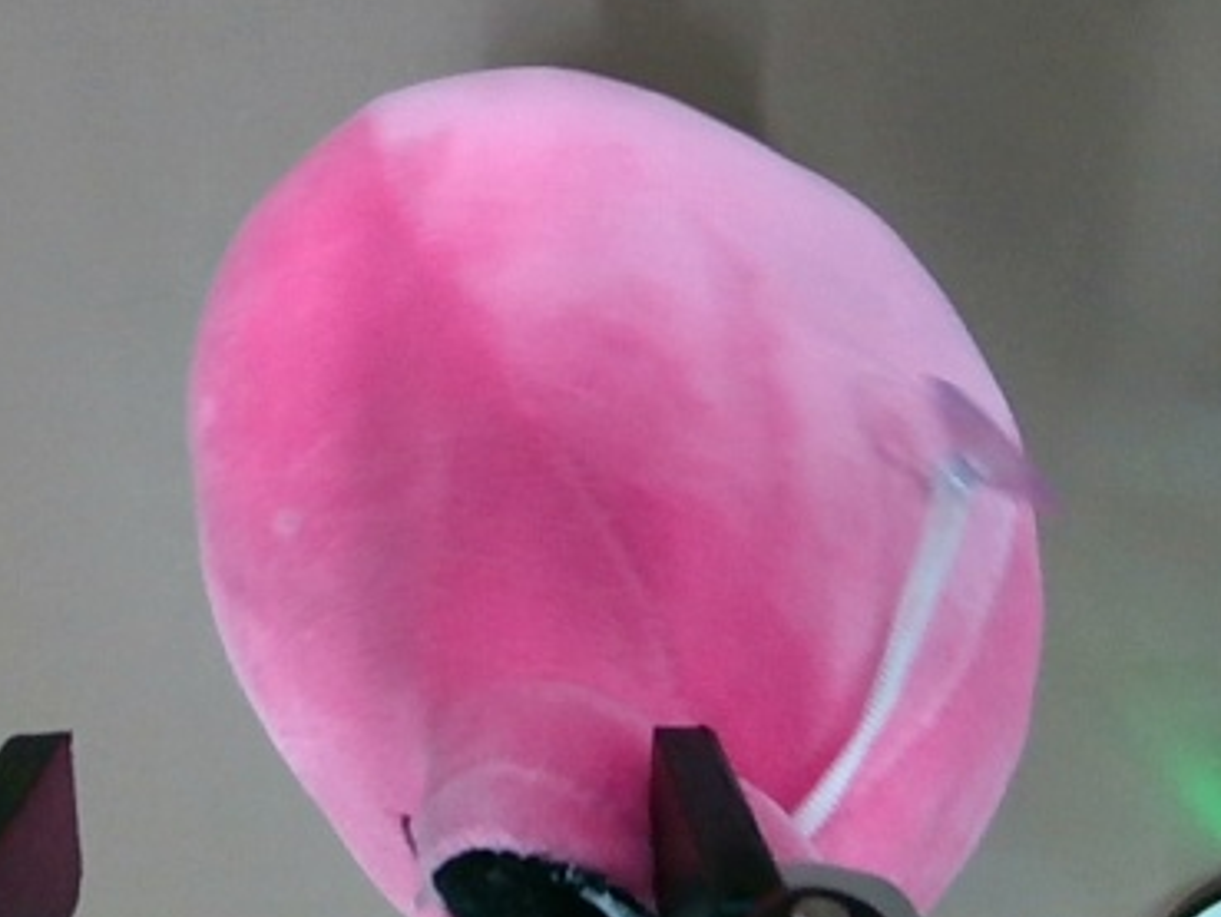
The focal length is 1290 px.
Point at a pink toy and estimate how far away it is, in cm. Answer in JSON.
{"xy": [603, 435], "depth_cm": 18.5}
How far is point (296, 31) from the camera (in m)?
0.546
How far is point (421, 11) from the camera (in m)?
0.545
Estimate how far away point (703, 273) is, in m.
0.204
